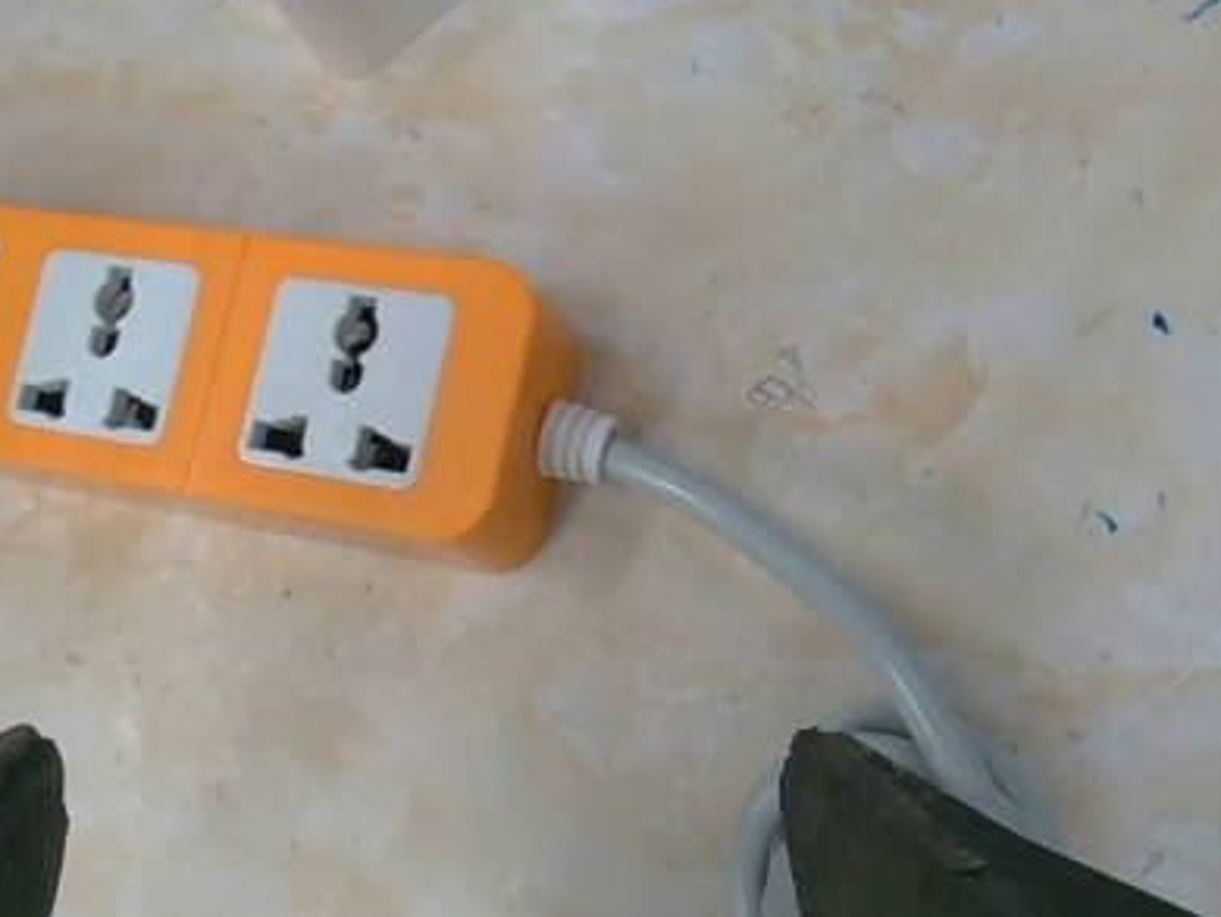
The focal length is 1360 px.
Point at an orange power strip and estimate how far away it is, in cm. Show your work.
Location: (286, 380)
Edges: (147, 491), (202, 231)
Size in pixels = √((202 - 147)² + (491 - 231)²) = 266 px
Physical size ≈ 4.8 cm
Depth = focal length × physical size / size in pixels = 1360 × 4.8 / 266 = 24.5 cm
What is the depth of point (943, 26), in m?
0.240
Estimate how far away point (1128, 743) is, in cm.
21.5
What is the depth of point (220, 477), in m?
0.236
